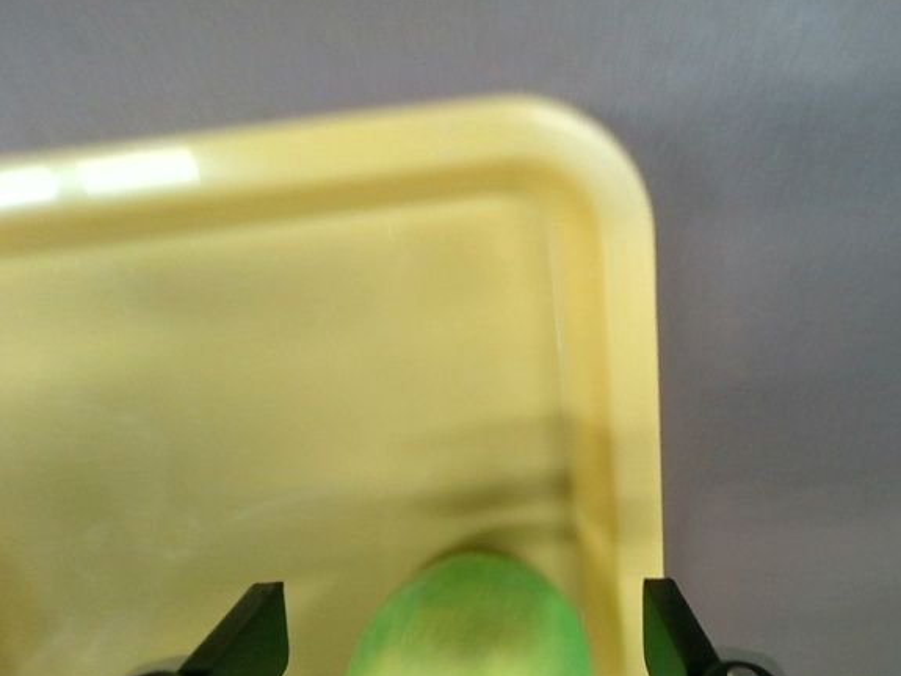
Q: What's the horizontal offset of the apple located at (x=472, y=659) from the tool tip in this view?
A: Roughly 2 millimetres to the right.
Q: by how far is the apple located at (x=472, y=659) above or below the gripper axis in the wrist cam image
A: Move 15 millimetres down.
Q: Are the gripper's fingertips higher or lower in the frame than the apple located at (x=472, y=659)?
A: The gripper's fingertips are higher in the frame.
